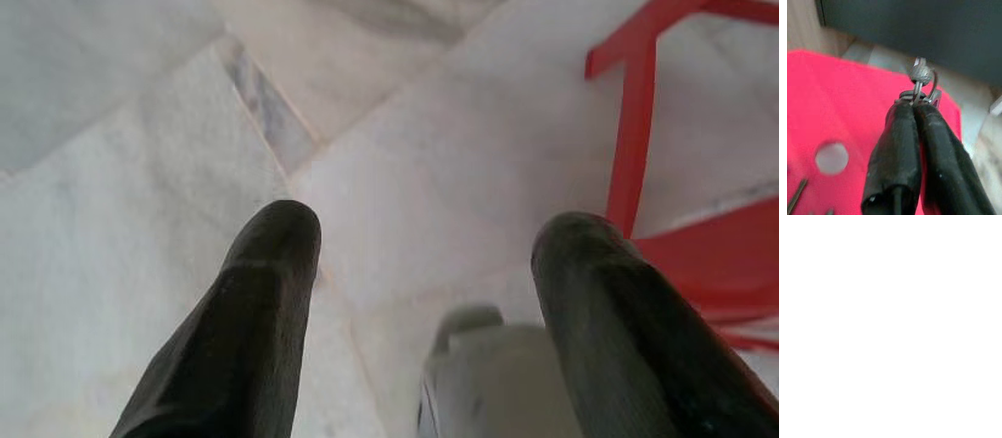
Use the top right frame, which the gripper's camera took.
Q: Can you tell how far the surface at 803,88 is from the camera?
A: 20.3 cm or so.
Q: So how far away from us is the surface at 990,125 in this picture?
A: Roughly 78.3 cm.
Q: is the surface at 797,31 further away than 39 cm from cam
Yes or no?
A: Yes
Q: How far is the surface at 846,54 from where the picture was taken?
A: Maybe 87.9 cm.
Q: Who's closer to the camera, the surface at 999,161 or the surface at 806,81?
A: It's the surface at 806,81.
